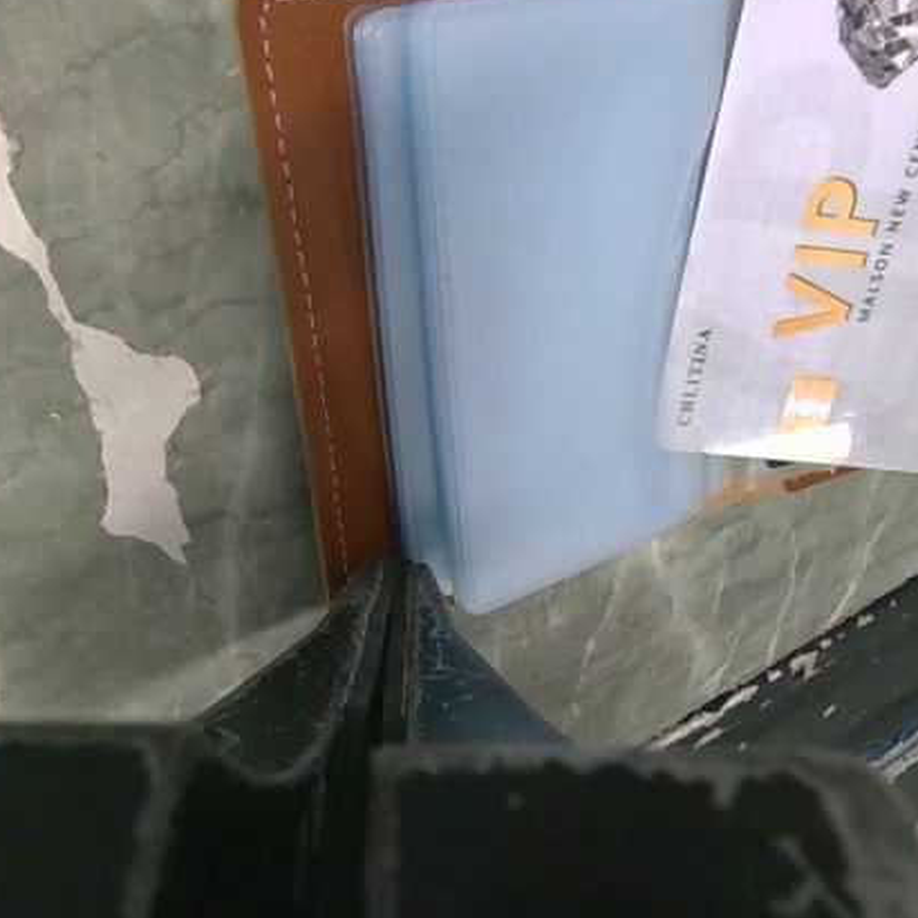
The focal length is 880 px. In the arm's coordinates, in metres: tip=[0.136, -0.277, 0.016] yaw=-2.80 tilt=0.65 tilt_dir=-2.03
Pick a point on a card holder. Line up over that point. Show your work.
Card holder: pixel (538, 122)
Where the gripper would land: (441, 586)
Gap right in the image ~ 0.013 m
Gap up in the image ~ 0.074 m
Image right, in the arm's axes = (cos(yaw), sin(yaw)) = (cos(-2.80), sin(-2.80)) = (-0.942, -0.335)
Image up, in the arm's axes = (-sin(yaw), cos(yaw)) = (0.335, -0.942)
Move = gap right * image right + gap up * image up = 0.013 * (-0.942, -0.335) + 0.074 * (0.335, -0.942) = (0.013, -0.074) m
Target = tip + move = (0.136, -0.277) + (0.013, -0.074) = (0.149, -0.351) m
Length of the move = sqrt(0.013**2 + (-0.074)**2) = 0.075 m
Already lined up (within 0.02 m)? 0.075 >= 0.02, so no
